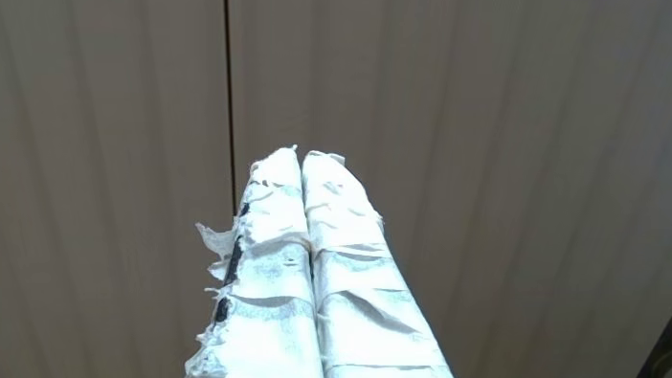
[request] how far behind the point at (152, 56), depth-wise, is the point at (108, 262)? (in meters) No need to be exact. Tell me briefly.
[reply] 0.09 m farther.
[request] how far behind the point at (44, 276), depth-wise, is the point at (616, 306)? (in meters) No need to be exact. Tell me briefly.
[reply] 0.14 m farther.
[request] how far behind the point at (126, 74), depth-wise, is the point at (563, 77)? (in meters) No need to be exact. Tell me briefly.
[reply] 0.06 m farther.
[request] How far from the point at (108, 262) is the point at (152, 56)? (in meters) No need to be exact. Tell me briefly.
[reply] About 0.18 m, straight-line.
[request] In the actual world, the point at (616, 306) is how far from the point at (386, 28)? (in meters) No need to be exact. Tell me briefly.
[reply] Estimated: 0.37 m.
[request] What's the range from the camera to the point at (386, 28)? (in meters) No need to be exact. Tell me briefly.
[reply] Somewhere near 0.41 m.
